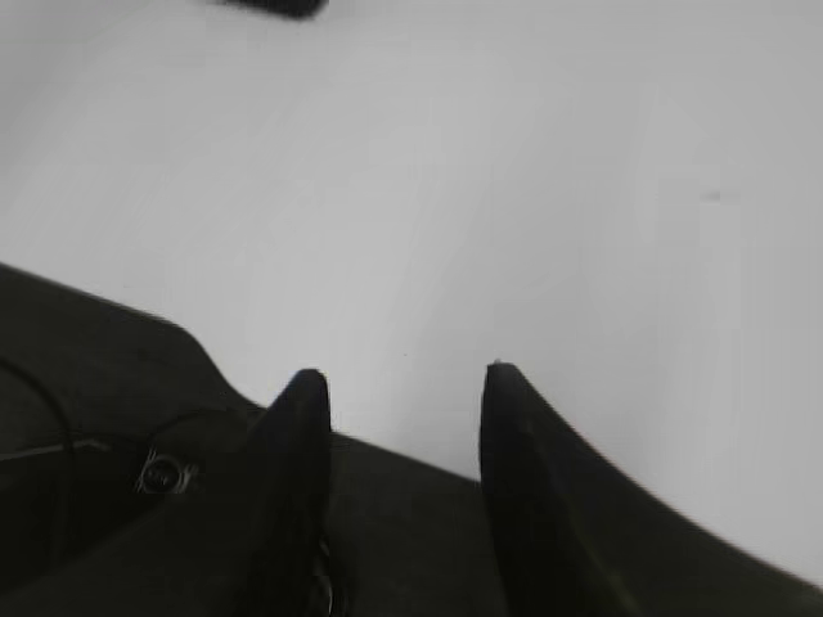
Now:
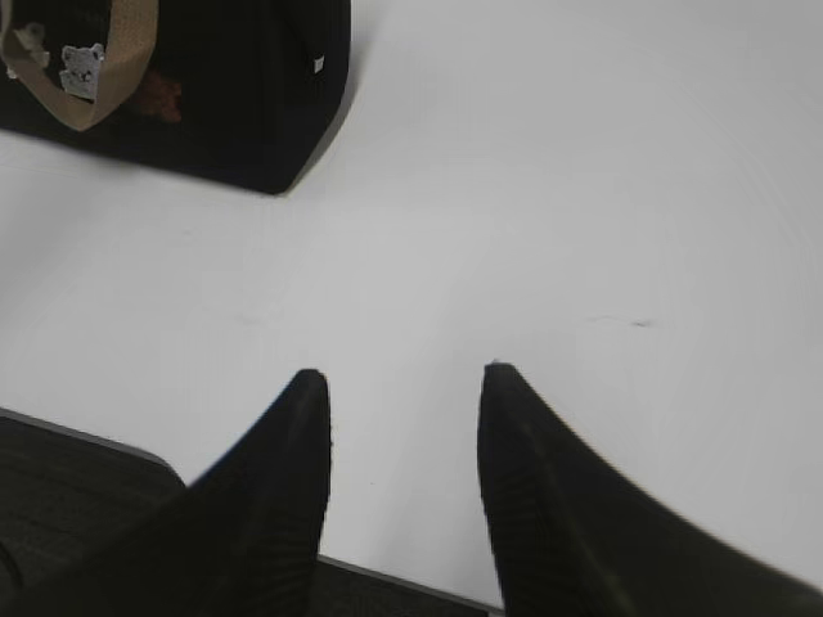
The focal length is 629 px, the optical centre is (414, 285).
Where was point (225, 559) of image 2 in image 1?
on the gripper
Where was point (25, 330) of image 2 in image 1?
[35, 190]
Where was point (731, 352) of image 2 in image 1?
[803, 240]
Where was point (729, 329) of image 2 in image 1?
[806, 213]
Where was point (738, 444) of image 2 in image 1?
[793, 342]
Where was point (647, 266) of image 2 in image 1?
[722, 134]
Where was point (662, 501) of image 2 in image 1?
[700, 399]
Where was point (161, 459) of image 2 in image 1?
[185, 333]
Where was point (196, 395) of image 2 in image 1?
[217, 267]
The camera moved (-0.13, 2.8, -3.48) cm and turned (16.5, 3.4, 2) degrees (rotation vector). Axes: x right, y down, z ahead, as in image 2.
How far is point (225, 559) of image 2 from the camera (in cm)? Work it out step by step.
Same point in image 1: it moves with the camera, so can't triangulate
Depth ≈ 6.3 cm
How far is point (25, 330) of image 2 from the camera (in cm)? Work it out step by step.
Same point in image 1: (35, 190)
Lens distortion: small
Corrected for the turn = (35, 190) rotated by (-16.5, -3.4, -2) degrees = (-18, 387)
Disparity in y = 387 - 330 = 57 px
Pixels from centre = 387 - 285 = 102 px
Depth = (focal length · move down - pixels from centre · move ahead) / disparity = (629 · 2.8 - 102 · (-3.48)) / 57 = (1761.2 - (-354.96)) / 57 = 2116.16 / 57 = 37.1 cm
